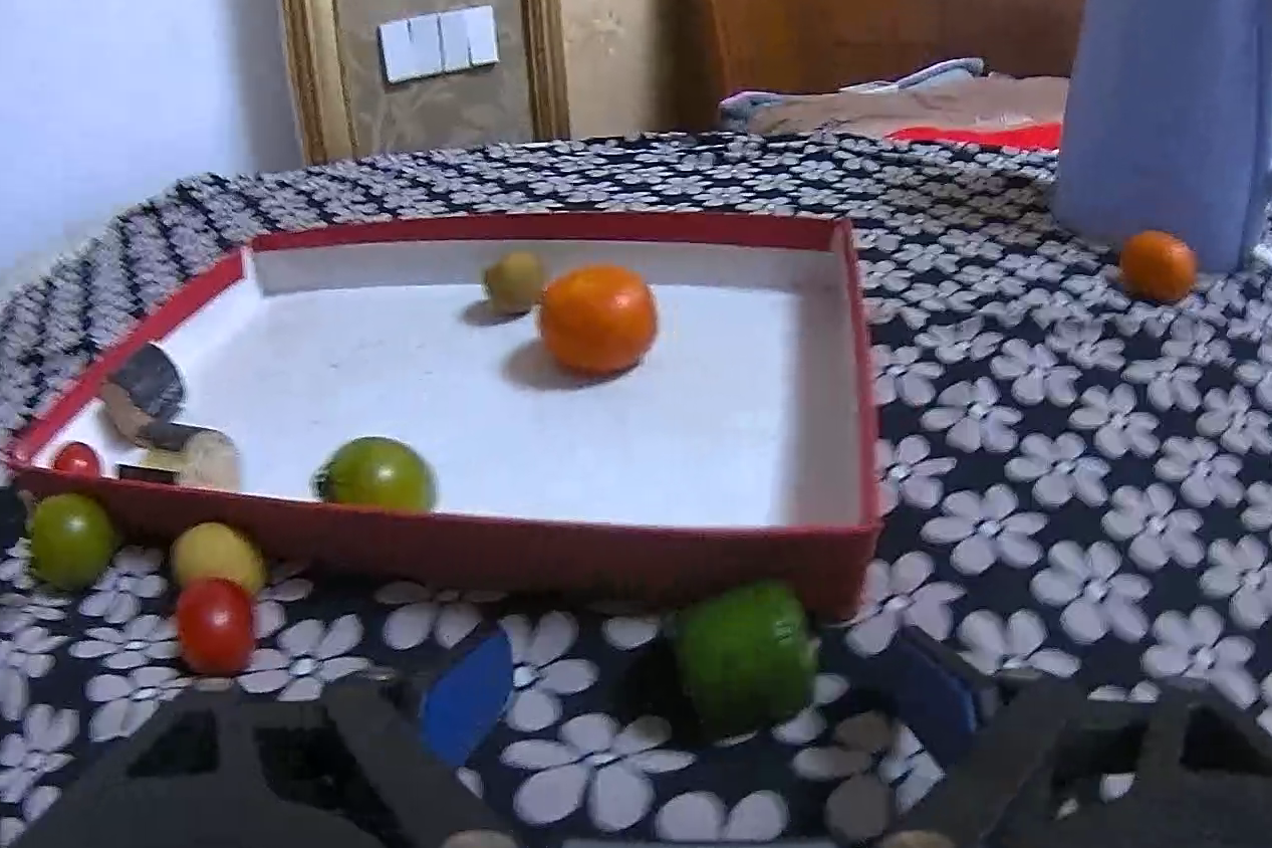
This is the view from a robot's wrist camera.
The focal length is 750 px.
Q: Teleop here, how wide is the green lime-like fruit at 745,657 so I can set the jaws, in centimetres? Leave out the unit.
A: 2.7
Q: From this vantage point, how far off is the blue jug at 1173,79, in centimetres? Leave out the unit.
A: 34.2
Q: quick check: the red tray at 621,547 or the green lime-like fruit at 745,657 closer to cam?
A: green lime-like fruit
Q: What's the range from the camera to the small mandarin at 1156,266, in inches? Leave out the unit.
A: 13.1
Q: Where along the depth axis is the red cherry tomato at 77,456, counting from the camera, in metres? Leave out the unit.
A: 0.221
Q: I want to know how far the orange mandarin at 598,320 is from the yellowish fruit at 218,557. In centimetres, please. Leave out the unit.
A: 15.0
